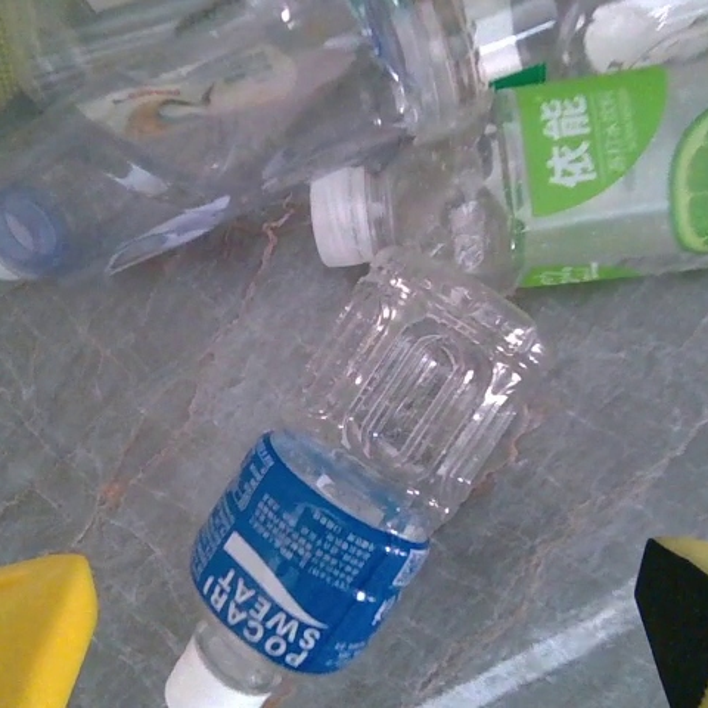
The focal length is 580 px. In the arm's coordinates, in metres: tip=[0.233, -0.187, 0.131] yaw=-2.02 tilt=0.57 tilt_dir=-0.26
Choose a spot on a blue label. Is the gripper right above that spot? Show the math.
Blue label: pixel (301, 578)
Where the gripper would land: (395, 507)
Offset right in the picture: about -0.024 m
Offset up in the picture: about -0.018 m
Picture right, in the arm's axes = (cos(yaw), sin(yaw)) = (cos(-2.02), sin(-2.02)) = (-0.434, -0.901)
Picture up, in the arm's axes = (-sin(yaw), cos(yaw)) = (0.901, -0.434)
Move = offset right * picture right + offset up * picture up = -0.024 * (-0.434, -0.901) + (-0.018) * (0.901, -0.434) = (-0.006, 0.029) m
Target = tip + move = (0.233, -0.187) + (-0.006, 0.029) = (0.227, -0.158) m
Distance to move = sqrt((-0.006)^2 + 0.029^2) = 0.030 m
Lined up (within 0.02 m)? 0.030 >= 0.02, so no
